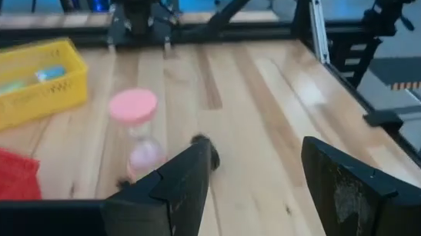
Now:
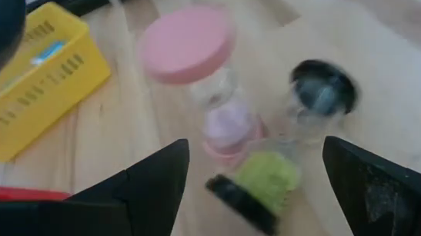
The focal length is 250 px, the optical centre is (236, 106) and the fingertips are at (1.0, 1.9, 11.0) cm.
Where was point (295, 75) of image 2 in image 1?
[193, 140]
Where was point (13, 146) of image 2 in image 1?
out of view
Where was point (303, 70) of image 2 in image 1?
[197, 139]
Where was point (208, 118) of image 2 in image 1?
[135, 148]
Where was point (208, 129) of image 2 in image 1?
[132, 155]
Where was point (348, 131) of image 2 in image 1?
[211, 181]
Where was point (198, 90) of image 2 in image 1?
[132, 131]
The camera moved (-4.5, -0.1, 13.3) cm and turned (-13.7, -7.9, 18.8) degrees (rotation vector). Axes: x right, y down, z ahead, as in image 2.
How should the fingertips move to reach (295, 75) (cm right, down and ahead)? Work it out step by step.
Same point in image 1: (193, 140)
Lens distortion: small
Without the rotation = (193, 140) rotated by (13.7, 7.9, -18.8) degrees = (231, 87)
Shift in x = 231 - 295 = -64 px
Pixels from centre = 231 - 236 = -5 px
Depth = (focal length * move right - pixels from centre * move ahead) / shift = (250 * (-4.5) - (-5) * 13.3) / (-64) = (-1125 - (-66.5)) / (-64) = -1058.5 / (-64) = 16.5 cm
Right of the camera = (x - centre x) * depth / focal length = (295 - 236) * 16.5 / 250 = 3.9 cm
Down from the camera = (y - centre y) * depth / focal length = (75 - 106) * 16.5 / 250 = -2.0 cm
Offset = (right, down, depth) - fingertips = (3.9, -2.0, 16.5) - (1.0, 1.9, 11.0) = (2.9, -3.9, 5.5) cm
Would closing now pinch that exact spot? no
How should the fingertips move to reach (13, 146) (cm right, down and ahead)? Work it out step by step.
Same point in image 1: out of view, so can't triangulate
Depth by eye ~ 22.3 cm
Right of the camera ~ -20.2 cm
Down from the camera ~ 3.6 cm
Offset = (right, down, depth) - fingertips = (-20.2, 3.6, 22.3) - (1.0, 1.9, 11.0) = (-21.2, 1.7, 11.3) cm
Would closing now pinch that exact spot? no
